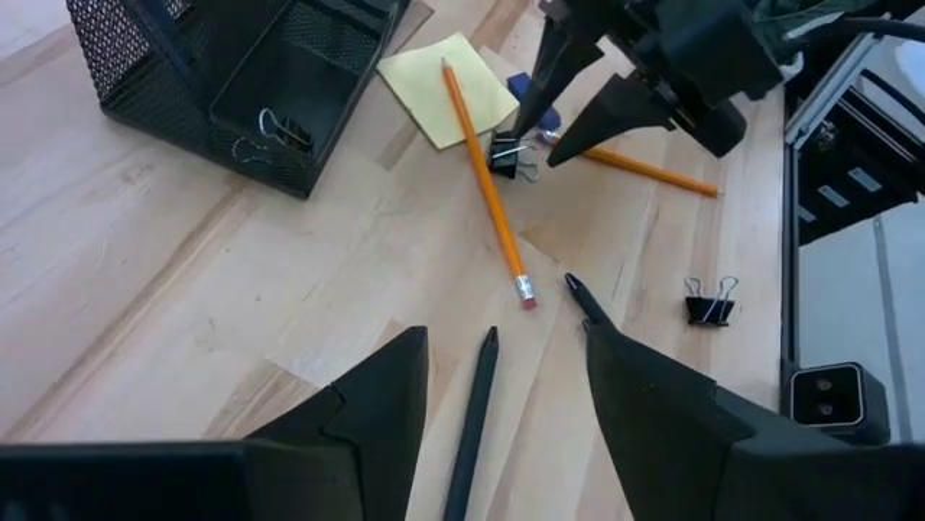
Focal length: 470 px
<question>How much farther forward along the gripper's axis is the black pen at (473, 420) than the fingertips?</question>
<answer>9.8 cm.</answer>
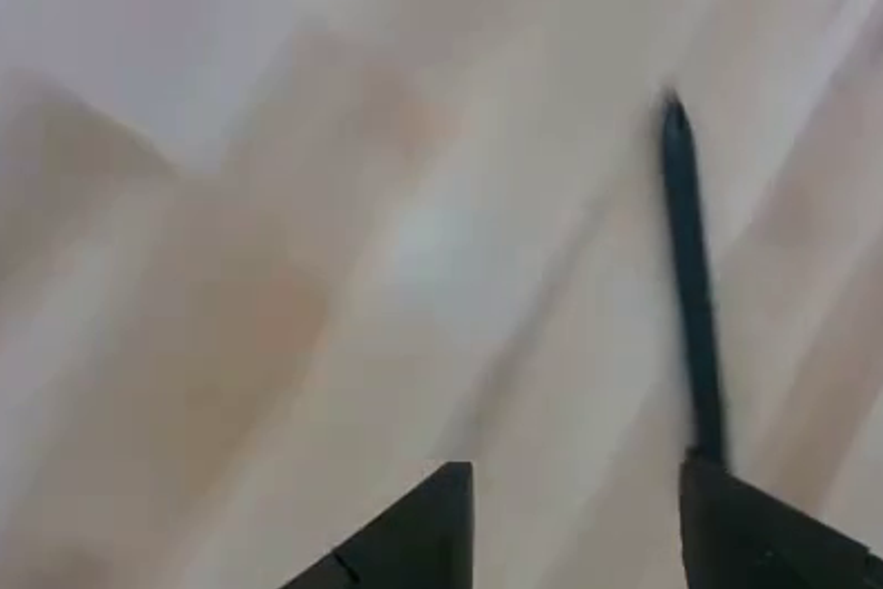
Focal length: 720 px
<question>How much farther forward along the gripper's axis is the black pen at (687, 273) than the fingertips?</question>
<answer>11.5 cm.</answer>
